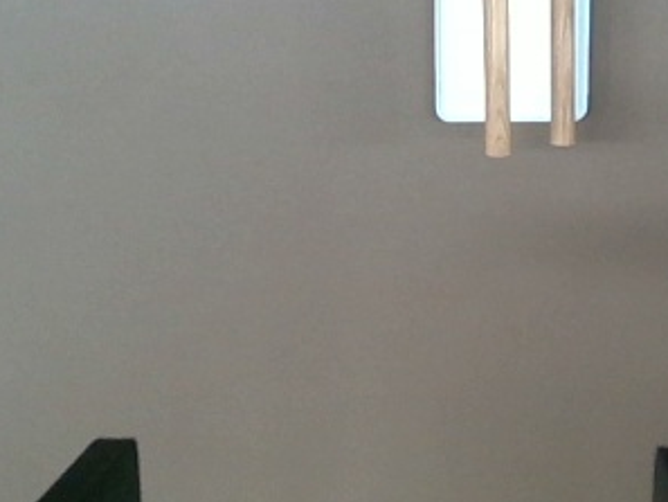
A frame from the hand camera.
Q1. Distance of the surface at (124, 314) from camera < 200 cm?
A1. Yes.

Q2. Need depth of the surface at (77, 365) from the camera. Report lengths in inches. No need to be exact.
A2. Approx. 28 in.

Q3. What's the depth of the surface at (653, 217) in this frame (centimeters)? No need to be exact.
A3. Approx. 61 cm.

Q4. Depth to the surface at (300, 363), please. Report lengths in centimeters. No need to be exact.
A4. Approx. 69 cm.

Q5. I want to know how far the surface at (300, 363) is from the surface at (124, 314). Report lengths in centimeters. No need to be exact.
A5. Approx. 14 cm.

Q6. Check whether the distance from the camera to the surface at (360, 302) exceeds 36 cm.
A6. Yes.

